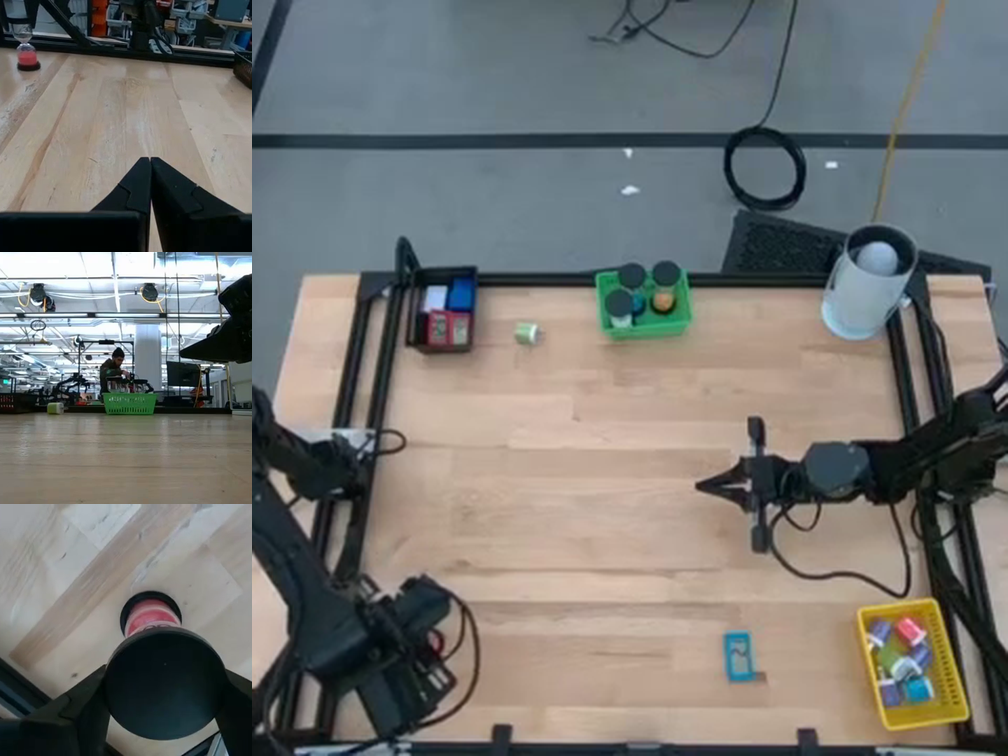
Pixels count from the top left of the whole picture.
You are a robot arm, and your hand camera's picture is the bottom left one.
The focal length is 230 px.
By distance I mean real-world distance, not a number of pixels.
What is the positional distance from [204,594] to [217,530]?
1.73 inches

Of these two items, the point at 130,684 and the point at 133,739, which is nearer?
the point at 130,684

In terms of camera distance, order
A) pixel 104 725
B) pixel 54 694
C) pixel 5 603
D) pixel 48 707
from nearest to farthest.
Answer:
1. pixel 48 707
2. pixel 104 725
3. pixel 5 603
4. pixel 54 694

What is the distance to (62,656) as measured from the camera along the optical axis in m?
0.194

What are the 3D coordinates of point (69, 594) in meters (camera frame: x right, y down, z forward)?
(-0.043, -0.027, 0.176)

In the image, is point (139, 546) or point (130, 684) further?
point (139, 546)

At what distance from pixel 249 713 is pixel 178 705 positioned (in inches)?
0.99

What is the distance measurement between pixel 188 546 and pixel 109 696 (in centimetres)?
12.0

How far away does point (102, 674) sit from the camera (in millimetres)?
91

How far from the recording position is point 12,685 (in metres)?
0.190

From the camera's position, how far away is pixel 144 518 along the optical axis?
0.153m

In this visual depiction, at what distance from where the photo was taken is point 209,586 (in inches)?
6.43

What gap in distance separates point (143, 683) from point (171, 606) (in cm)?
9.5

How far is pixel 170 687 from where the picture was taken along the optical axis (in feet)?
0.275

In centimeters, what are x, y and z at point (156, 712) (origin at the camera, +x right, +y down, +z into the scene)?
(1.2, 3.2, 8.7)

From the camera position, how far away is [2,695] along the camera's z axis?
0.189m

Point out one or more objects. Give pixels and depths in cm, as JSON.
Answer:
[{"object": "small red-and-black hourglass", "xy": [150, 619], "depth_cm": 13.7}]

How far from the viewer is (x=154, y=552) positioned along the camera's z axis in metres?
0.160
